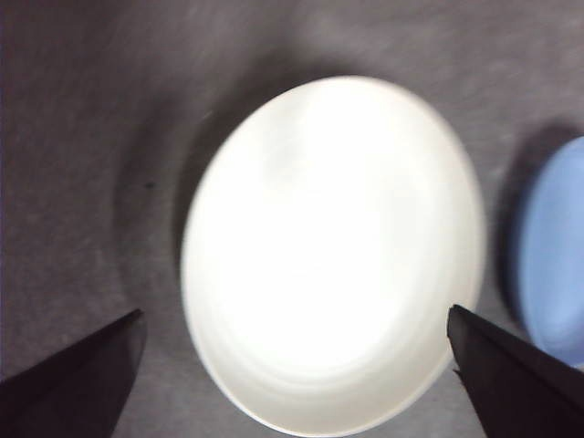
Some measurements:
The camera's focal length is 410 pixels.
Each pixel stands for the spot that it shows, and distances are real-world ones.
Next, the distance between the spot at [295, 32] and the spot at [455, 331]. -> 7.4 inches or so.
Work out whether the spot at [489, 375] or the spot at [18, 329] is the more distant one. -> It would be the spot at [18, 329].
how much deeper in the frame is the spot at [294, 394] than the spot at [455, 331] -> It's 4.7 inches deeper.
